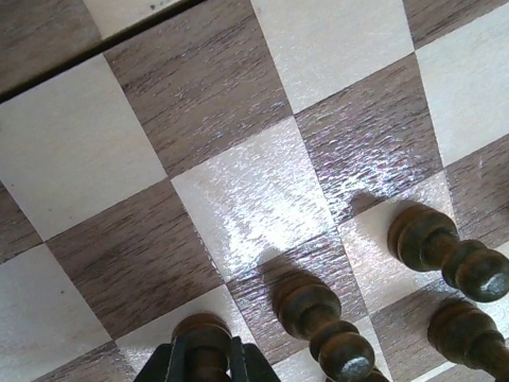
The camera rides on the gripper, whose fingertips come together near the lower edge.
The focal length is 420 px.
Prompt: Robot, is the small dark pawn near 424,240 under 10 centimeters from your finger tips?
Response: yep

